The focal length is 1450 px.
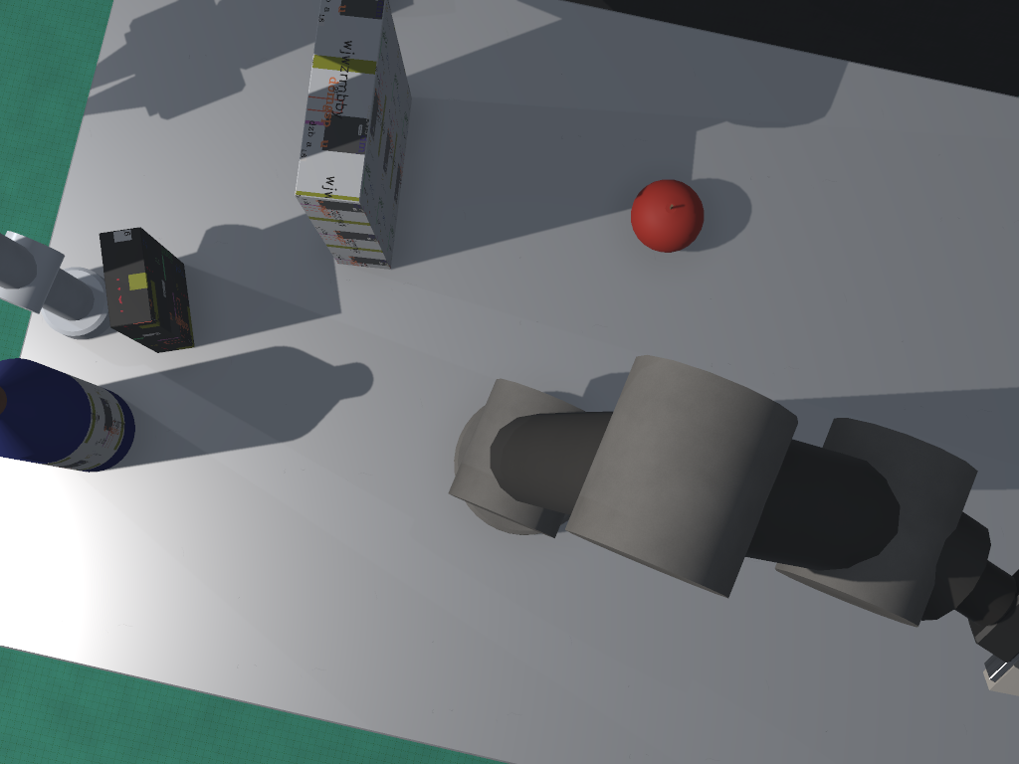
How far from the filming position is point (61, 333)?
1.478 meters

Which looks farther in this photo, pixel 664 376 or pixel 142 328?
pixel 142 328

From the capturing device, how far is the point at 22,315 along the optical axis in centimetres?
243.8

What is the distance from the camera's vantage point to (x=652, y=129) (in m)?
1.530

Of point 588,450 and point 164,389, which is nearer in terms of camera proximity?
point 588,450

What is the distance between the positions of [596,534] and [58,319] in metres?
0.811

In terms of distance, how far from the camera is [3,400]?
1.197m

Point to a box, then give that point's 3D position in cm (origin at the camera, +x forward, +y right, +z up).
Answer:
[145,290], at (133.5, -33.4, 8.4)

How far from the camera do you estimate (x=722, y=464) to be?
85.7 centimetres

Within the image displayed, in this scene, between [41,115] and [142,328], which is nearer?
[142,328]

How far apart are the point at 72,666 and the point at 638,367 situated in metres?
1.737

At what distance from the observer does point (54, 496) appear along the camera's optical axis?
1491 millimetres

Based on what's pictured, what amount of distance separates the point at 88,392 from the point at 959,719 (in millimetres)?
914

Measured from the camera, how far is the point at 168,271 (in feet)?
4.709

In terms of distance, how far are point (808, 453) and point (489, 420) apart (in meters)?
0.454

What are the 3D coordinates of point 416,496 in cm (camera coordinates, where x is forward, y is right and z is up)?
(148.8, -9.5, -11.8)

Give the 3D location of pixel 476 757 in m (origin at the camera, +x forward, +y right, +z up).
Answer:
(2.351, -0.054, -0.608)

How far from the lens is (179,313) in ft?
4.778
